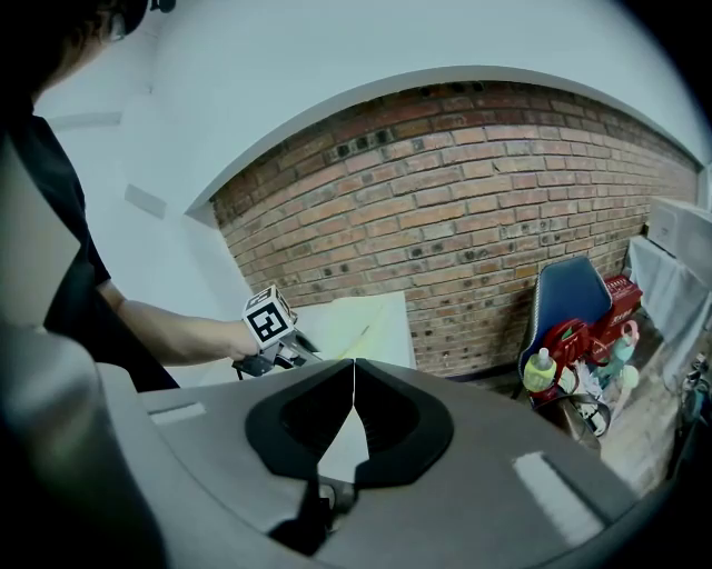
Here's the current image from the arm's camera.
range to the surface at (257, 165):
21.3 inches
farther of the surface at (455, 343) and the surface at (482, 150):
The surface at (455, 343)
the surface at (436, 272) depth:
24.0 inches
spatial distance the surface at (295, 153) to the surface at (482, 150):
25.2 inches
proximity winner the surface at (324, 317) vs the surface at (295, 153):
The surface at (295, 153)
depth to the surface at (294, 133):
18.5 inches
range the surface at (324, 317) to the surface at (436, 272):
19.3 inches
